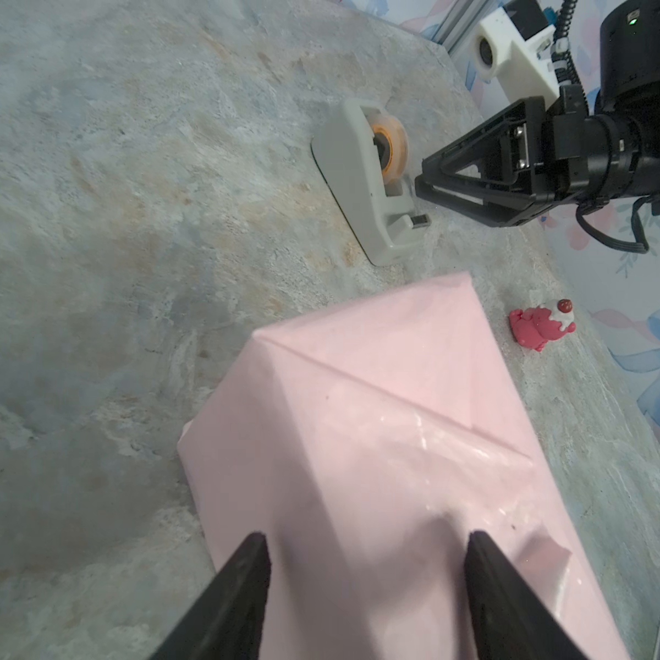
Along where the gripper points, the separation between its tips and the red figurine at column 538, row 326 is 0.273 m.
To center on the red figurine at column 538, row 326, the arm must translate right.
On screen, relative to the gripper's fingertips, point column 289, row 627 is lower.
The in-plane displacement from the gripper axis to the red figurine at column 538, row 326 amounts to 0.168 m to the right and 0.073 m down.
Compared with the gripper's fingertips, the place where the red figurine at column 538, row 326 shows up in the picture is higher.
